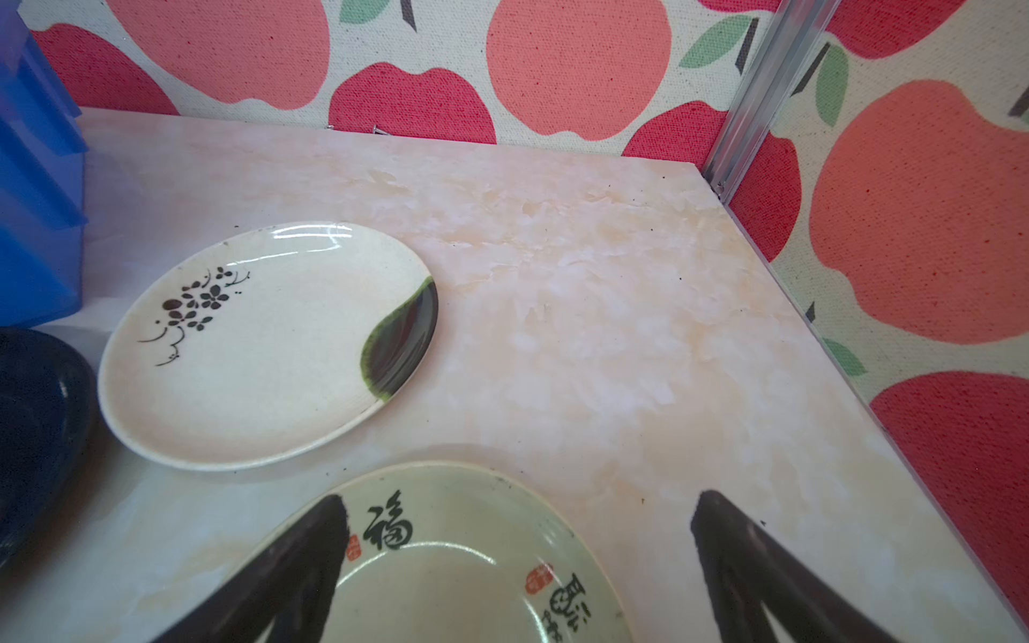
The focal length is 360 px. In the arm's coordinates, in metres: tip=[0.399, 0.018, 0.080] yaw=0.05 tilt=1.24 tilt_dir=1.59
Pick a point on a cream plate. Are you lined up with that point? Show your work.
Cream plate: pixel (466, 563)
Going straight down, the gripper lands at: (498, 567)
Gap right in the image ≈ -0.012 m
Gap up in the image ≈ 0.002 m
Image right, in the arm's axes = (cos(yaw), sin(yaw)) = (cos(0.05), sin(0.05)) = (0.999, 0.050)
Image up, in the arm's axes = (-sin(yaw), cos(yaw)) = (-0.050, 0.999)
Move = gap right * image right + gap up * image up = -0.012 * (0.999, 0.050) + 0.002 * (-0.050, 0.999) = (-0.012, 0.001) m
Goal = tip + move = (0.399, 0.018) + (-0.012, 0.001) = (0.387, 0.019) m
Distance to move = sqrt((-0.012)^2 + 0.001^2) = 0.012 m
Lined up (within 0.02 m)? 0.012 < 0.02, so yes
